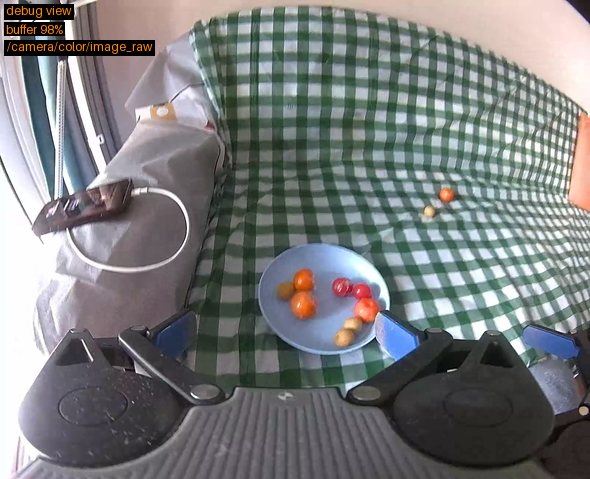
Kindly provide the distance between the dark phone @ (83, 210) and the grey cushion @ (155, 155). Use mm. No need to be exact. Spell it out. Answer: one hundred sixty-four millimetres
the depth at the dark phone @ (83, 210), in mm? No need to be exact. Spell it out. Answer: two hundred seventy millimetres
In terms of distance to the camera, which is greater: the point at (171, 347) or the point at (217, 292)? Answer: the point at (217, 292)
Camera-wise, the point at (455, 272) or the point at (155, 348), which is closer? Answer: the point at (155, 348)
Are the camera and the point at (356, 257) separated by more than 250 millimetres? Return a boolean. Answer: true
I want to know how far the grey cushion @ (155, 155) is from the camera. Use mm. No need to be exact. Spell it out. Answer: three hundred ninety-one millimetres
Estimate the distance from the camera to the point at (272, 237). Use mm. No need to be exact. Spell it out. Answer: four hundred ninety-two millimetres
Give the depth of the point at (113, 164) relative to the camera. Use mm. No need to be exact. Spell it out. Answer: three hundred sixty-five millimetres
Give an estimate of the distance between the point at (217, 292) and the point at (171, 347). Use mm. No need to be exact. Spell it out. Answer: three hundred two millimetres
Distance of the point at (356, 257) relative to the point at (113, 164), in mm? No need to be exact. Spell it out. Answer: four hundred twenty-seven millimetres
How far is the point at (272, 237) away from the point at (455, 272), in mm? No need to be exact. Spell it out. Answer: three hundred fifty-two millimetres
